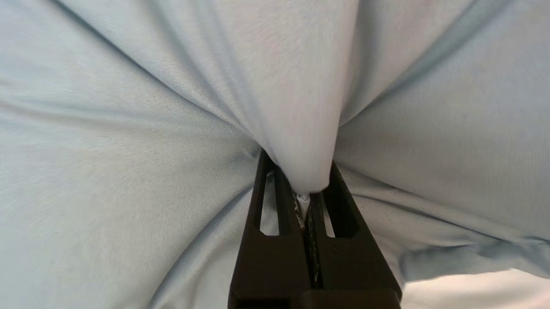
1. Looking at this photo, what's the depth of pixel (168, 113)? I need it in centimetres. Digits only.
14.0
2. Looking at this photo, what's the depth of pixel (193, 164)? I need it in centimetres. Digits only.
15.1
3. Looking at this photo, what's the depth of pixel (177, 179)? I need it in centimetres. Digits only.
15.3
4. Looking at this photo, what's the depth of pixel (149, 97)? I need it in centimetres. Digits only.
13.7
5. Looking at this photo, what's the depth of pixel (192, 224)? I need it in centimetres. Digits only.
15.3
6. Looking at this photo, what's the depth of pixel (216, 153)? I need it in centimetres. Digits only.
14.9
